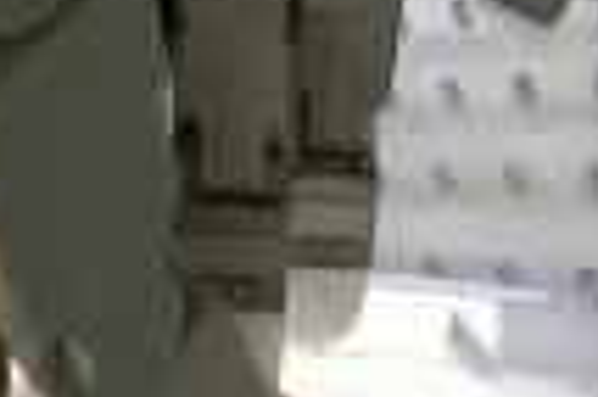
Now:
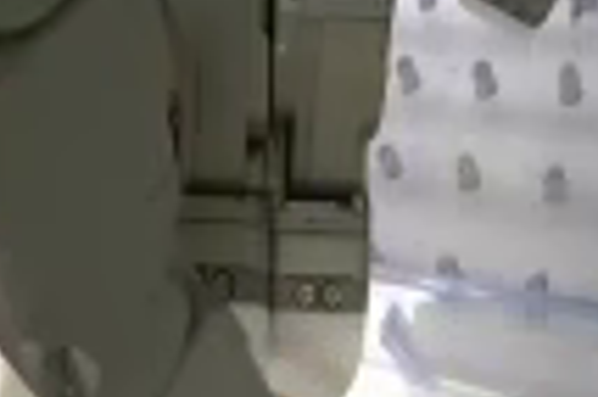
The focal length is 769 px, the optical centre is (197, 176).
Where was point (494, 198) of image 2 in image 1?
[540, 198]
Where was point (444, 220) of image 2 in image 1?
[495, 225]
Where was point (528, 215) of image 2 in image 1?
[573, 210]
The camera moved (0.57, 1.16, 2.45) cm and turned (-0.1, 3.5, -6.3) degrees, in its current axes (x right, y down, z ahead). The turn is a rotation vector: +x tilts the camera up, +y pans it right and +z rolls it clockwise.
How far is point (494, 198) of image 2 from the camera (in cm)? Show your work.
In image 1: (540, 198)
Lens distortion: small
With the camera's turn undone = (540, 198) rotated by (0.1, -3.5, 6.3) degrees = (481, 230)
Parallax in y = 230 − 198 = 32 px
Pixels from centre = 230 − 176 = 54 px
Depth = (focal length × move down − pixels from centre × move ahead) / parallax = (769 × 1.16 − 54 × 2.45) / 32 = (892.04 − 132.3) / 32 = 759.74 / 32 = 23.7 cm
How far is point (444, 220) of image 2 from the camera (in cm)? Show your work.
In image 1: (495, 225)
Lens distortion: small, but non-square pixels can throw off triangulation
Depth ≈ 23.7 cm
